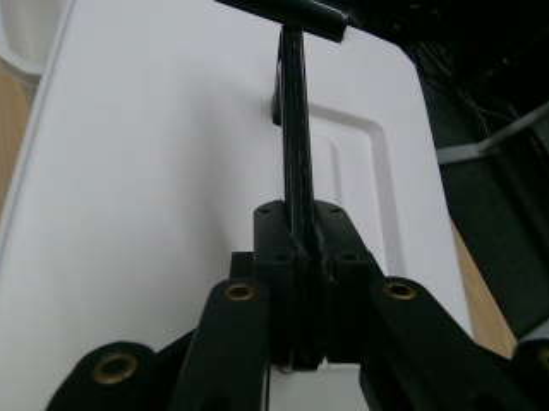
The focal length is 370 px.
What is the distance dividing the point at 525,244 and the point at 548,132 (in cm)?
46.7

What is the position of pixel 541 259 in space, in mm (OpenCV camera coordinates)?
(1126, 228, 1592)

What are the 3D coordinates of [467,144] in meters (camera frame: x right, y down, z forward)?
(0.855, -0.271, 1.669)

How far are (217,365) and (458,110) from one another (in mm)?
1958

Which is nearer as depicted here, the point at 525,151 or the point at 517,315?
the point at 517,315

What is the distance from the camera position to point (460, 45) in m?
1.94

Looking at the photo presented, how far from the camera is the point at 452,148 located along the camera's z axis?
1578mm

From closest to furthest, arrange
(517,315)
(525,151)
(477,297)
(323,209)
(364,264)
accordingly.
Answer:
(364,264)
(323,209)
(477,297)
(517,315)
(525,151)

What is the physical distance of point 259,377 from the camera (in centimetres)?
5.2

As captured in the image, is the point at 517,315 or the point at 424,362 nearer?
the point at 424,362

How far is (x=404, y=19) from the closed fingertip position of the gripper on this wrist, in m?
1.75

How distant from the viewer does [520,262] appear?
1.53 meters

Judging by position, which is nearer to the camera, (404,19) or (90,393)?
(90,393)

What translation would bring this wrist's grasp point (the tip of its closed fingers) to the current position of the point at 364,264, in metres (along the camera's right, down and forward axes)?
(0.013, 0.006, -0.035)

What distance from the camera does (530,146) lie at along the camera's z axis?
1.84 m

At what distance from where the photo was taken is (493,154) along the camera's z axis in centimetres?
172.4

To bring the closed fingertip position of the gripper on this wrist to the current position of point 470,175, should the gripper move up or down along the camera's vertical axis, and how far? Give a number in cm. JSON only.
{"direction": "up", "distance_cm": 13.4}

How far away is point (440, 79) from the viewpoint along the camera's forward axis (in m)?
1.77

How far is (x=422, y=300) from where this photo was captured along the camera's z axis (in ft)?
0.23

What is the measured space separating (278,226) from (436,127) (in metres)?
1.71

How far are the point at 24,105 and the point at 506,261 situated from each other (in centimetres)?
166.7

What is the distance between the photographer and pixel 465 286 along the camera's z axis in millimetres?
458

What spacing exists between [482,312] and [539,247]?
146.2cm

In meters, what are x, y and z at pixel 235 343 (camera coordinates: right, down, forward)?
(-0.006, 0.022, 0.058)

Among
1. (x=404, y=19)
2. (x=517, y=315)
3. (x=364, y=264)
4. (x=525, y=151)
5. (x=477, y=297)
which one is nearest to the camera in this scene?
(x=364, y=264)

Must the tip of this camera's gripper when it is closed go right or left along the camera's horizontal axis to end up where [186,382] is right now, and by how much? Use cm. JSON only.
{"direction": "left", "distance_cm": 1.8}
